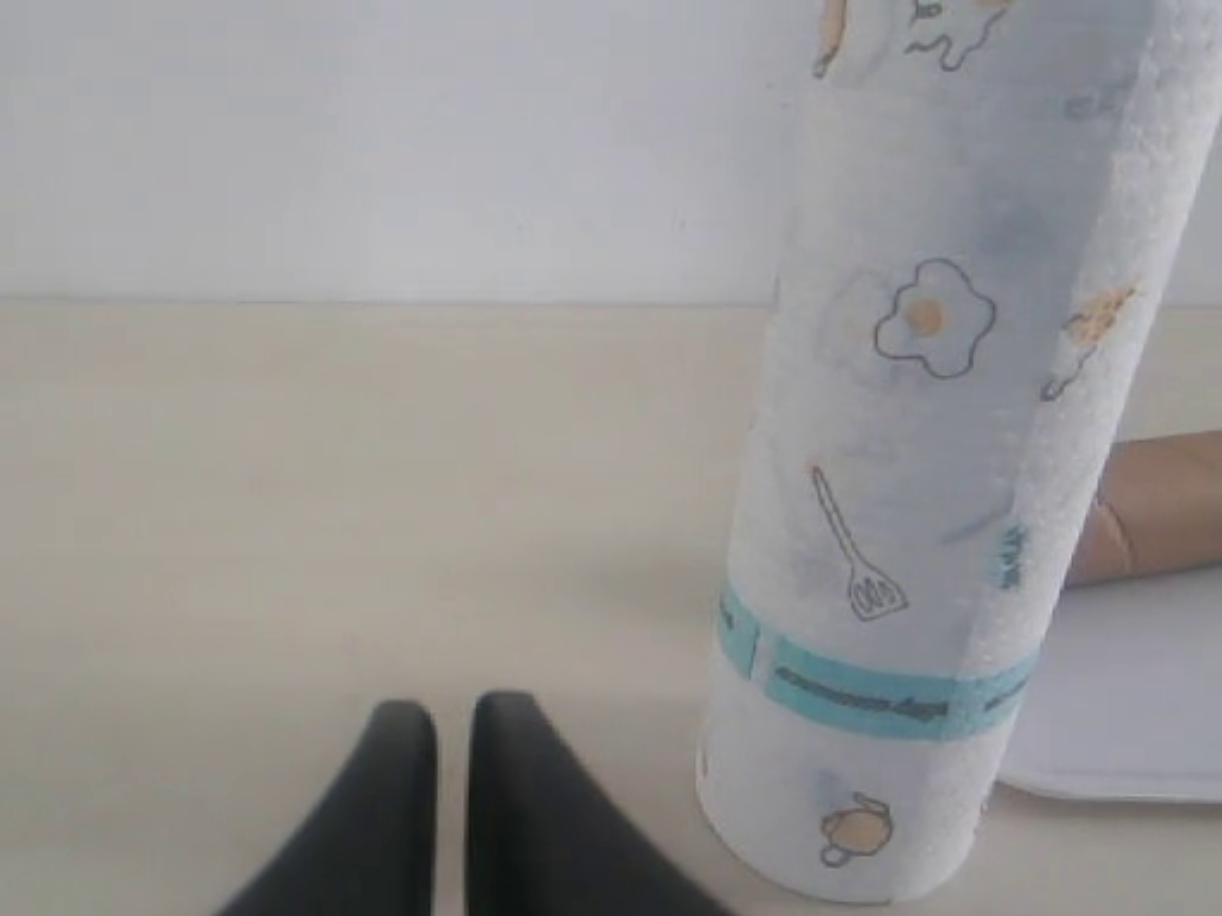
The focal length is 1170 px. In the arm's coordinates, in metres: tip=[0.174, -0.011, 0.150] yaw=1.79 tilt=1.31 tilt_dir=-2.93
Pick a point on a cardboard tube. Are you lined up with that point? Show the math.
Cardboard tube: pixel (1156, 515)
Going straight down, the gripper lands: below the picture
Offset right in the picture ≈ 0.259 m
Offset up in the picture ≈ 0.275 m
Picture right, in the arm's axes = (cos(yaw), sin(yaw)) = (cos(1.79), sin(1.79)) = (-0.217, 0.976)
Picture up, in the arm's axes = (-sin(yaw), cos(yaw)) = (-0.976, -0.217)
Move = offset right · picture right + offset up · picture up = 0.259 · (-0.217, 0.976) + 0.275 · (-0.976, -0.217) = (-0.325, 0.193) m
Target = tip + move = (0.174, -0.011) + (-0.325, 0.193) = (-0.151, 0.182) m
Length of the move = √((-0.325)² + 0.193²) = 0.378 m
Lined up (within 0.02 m)? 0.378 ≥ 0.02, so no
